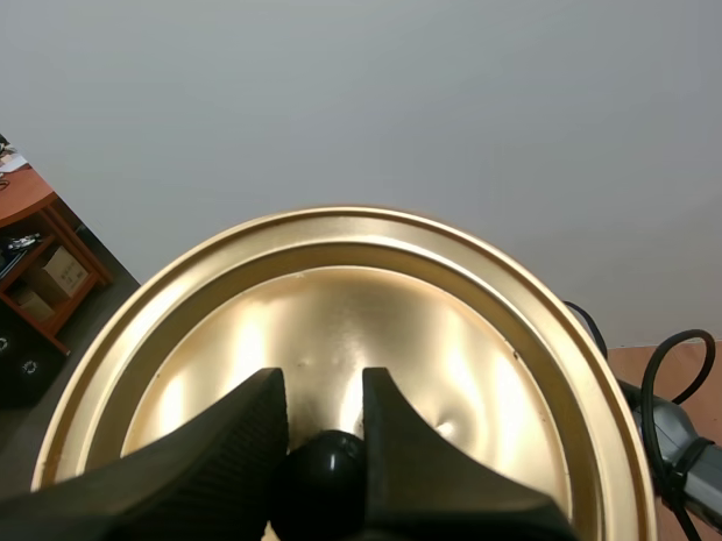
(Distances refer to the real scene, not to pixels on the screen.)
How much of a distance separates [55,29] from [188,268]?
35.2cm

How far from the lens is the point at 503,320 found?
0.139 m

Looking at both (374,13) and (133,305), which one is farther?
(374,13)

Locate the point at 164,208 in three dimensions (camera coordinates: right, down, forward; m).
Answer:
(-0.215, -0.068, 0.501)

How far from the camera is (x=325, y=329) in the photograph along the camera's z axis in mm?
148

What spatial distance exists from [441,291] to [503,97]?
291 mm

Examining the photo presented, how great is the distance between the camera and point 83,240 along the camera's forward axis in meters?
1.941

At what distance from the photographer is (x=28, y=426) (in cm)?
163.7

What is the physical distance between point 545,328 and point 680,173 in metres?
0.379

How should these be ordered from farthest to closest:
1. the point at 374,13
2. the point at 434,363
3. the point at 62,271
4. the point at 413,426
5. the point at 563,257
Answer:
the point at 62,271 → the point at 563,257 → the point at 374,13 → the point at 434,363 → the point at 413,426

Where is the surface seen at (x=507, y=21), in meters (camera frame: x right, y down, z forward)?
(0.111, -0.189, 0.338)

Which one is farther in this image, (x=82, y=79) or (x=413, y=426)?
(x=82, y=79)

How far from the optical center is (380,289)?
5.92 inches

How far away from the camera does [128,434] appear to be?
14.2cm

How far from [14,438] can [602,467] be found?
6.722 ft

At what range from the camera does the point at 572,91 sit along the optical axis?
1.202 ft

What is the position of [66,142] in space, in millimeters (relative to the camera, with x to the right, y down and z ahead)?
(-289, -126, 449)

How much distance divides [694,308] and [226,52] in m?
0.570

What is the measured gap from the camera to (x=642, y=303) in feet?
1.709

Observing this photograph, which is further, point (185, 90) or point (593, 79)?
point (185, 90)

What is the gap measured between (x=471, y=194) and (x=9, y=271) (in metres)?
1.731

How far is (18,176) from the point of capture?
157.2cm

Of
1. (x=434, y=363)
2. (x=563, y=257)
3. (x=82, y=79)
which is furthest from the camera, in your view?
(x=563, y=257)
